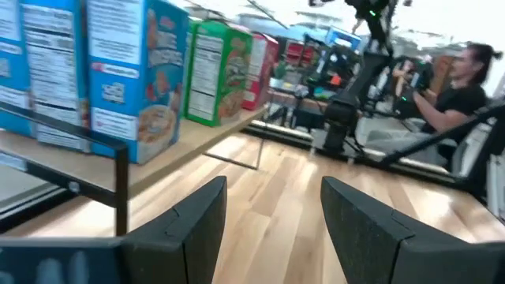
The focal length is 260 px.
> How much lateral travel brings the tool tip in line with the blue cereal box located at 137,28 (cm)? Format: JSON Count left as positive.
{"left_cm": 8.5}
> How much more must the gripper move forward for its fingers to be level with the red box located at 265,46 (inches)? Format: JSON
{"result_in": 13.5}
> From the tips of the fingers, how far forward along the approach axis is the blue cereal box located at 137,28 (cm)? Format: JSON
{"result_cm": 8.1}
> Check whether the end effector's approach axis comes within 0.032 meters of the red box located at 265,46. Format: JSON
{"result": false}
